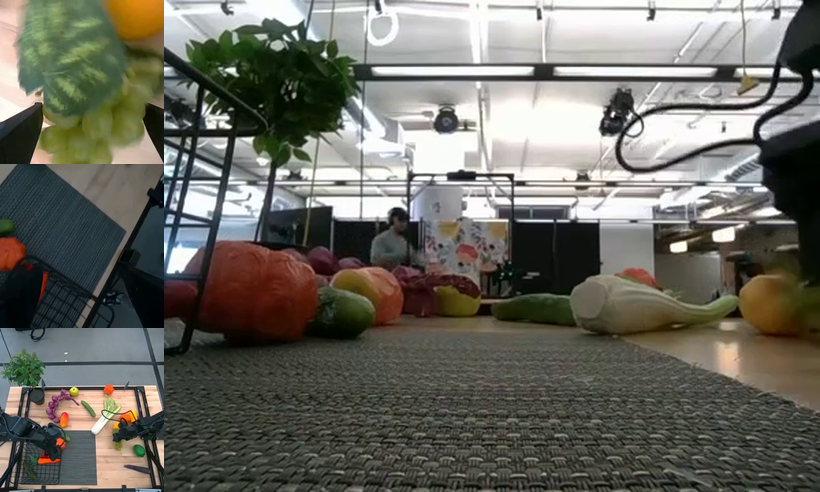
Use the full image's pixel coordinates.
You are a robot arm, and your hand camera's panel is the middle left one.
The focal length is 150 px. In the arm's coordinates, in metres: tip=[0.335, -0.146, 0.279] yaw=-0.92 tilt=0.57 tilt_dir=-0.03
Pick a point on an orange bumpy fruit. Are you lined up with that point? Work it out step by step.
Orange bumpy fruit: pixel (6, 253)
Spot straight below the gripper: (34, 263)
Gap right in the image ≈ -0.064 m
Gap up in the image ≈ 0.023 m
Image right, in the arm's axes = (cos(yaw), sin(yaw)) = (cos(-0.92), sin(-0.92)) = (0.606, -0.796)
Image up, in the arm's axes = (-sin(yaw), cos(yaw)) = (0.796, 0.606)
Move = gap right · image right + gap up · image up = -0.064 · (0.606, -0.796) + 0.023 · (0.796, 0.606) = (-0.020, 0.065) m
New position = tip + move = (0.335, -0.146) + (-0.020, 0.065) = (0.315, -0.081) m
Distance to move = √((-0.020)² + 0.065²) = 0.068 m
Lined up (within 0.02 m)? 0.068 ≥ 0.02, so no
